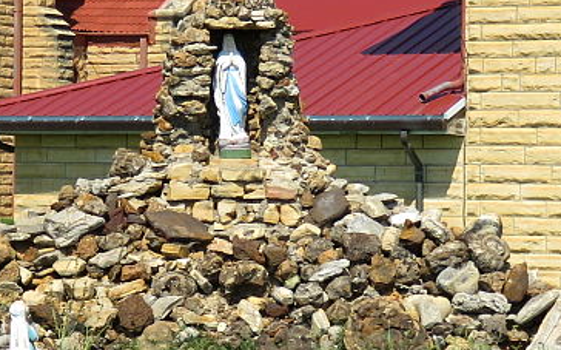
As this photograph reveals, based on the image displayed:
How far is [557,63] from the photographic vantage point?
20897 millimetres

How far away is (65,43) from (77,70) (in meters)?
2.11

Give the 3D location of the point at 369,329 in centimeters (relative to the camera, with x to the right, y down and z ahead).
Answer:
(78, 137, 1703)

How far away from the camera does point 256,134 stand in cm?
1918

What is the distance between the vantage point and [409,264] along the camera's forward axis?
17686 millimetres

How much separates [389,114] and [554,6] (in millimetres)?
2150

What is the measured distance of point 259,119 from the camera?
19151 millimetres

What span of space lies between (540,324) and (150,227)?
374 cm

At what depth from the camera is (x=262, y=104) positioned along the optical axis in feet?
62.7

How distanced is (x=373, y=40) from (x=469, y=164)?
4242mm

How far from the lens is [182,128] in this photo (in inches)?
752

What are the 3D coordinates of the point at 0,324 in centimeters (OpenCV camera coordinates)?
(-254, 136, 1742)

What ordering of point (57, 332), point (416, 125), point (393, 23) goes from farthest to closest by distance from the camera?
1. point (393, 23)
2. point (416, 125)
3. point (57, 332)

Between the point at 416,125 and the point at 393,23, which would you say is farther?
the point at 393,23

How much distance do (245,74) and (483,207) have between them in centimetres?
358

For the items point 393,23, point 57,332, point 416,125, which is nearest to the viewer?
point 57,332

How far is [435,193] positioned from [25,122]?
539 centimetres

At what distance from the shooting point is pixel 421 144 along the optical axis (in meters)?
21.6

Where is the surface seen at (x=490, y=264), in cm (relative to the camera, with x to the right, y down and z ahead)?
(194, 83, 1776)

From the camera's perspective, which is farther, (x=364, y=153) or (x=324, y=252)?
(x=364, y=153)

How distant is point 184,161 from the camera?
1866 cm

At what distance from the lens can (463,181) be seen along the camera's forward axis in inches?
840
